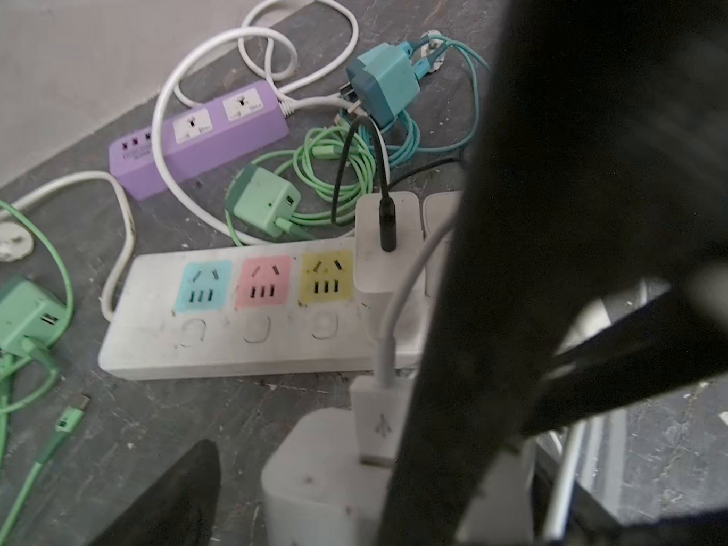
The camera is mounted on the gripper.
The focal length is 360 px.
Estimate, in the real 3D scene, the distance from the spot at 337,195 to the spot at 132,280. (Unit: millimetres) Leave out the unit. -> 156
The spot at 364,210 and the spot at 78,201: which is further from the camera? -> spot at 78,201
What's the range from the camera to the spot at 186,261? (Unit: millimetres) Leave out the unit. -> 249
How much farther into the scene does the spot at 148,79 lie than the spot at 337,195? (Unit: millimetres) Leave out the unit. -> 150
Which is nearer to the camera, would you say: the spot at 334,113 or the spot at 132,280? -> spot at 132,280
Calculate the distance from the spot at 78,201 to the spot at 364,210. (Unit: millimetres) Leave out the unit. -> 326
